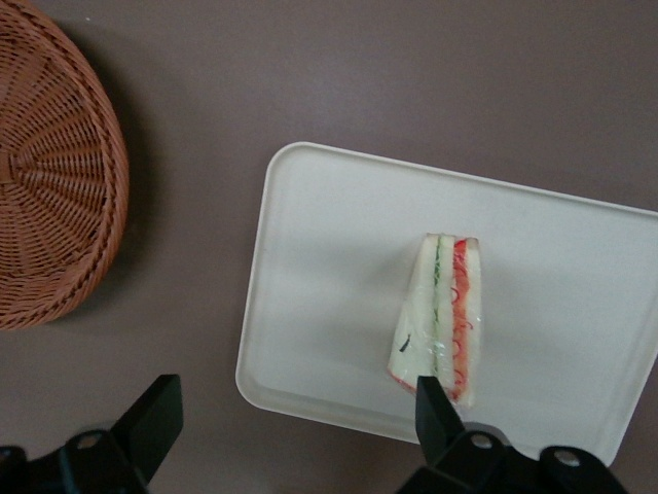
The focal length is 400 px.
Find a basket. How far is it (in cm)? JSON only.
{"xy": [63, 149], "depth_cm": 35.9}
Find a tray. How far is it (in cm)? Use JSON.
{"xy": [570, 262], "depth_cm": 35.2}
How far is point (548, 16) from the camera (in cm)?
31.6
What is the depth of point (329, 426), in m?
0.410
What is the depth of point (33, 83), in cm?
35.1
